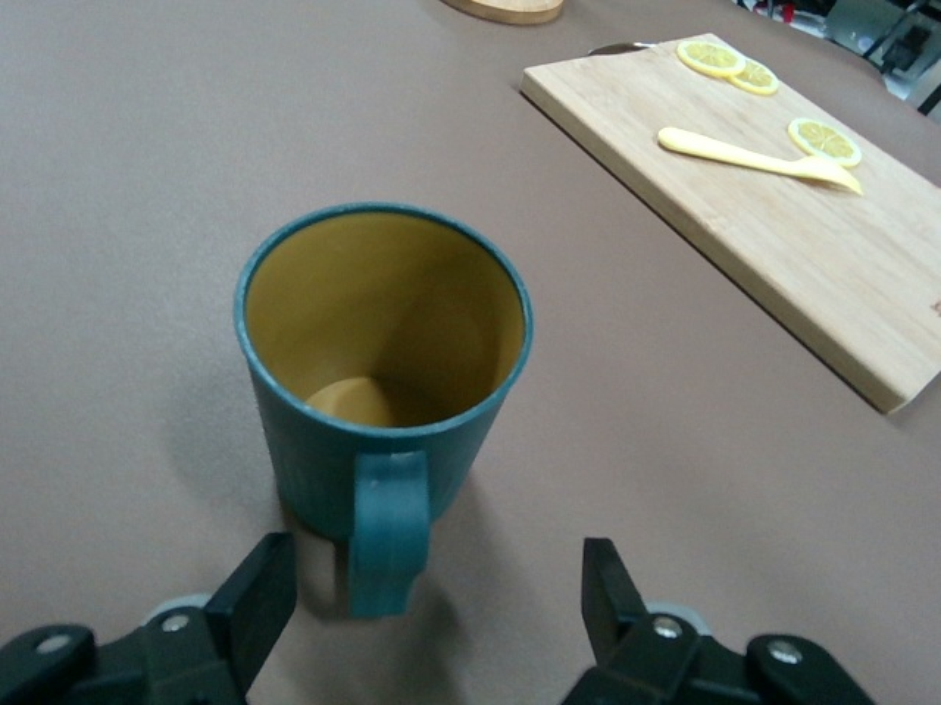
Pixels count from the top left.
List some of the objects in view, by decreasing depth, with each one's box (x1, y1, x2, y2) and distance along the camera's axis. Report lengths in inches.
lemon slice: [726, 59, 779, 95], 19.1 in
lemon slice: [676, 41, 747, 78], 18.9 in
lemon slice: [787, 118, 862, 167], 17.4 in
wooden cutting board: [522, 40, 941, 413], 13.7 in
blue mug: [234, 203, 532, 617], 9.3 in

